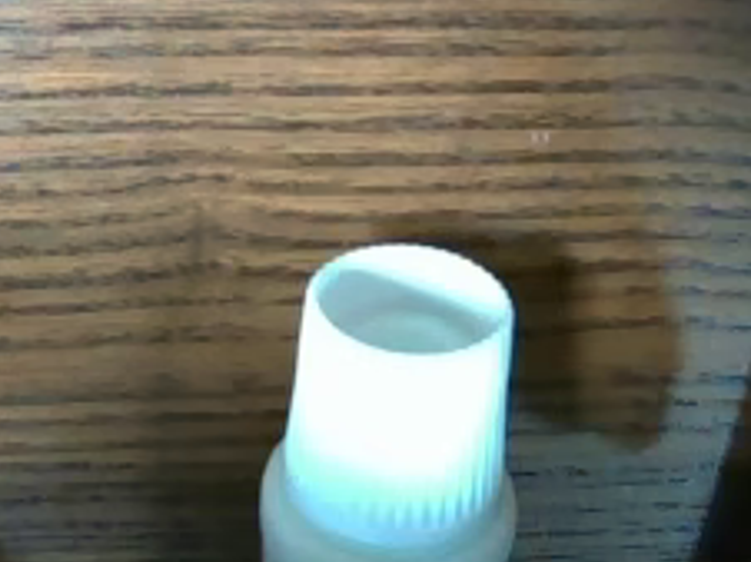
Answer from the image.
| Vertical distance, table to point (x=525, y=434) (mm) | 0 |
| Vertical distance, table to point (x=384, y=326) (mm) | 16 |
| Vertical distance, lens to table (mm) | 83 |
